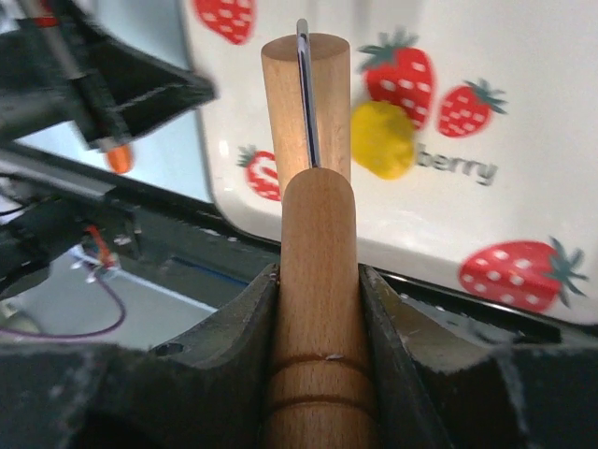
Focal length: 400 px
true distance pixel <148, 166> to pixel <288, 429> ... 374 millimetres
camera-to-pixel <288, 429> distance ... 91 millimetres
pixel <521, 139> z-depth ... 244 millimetres
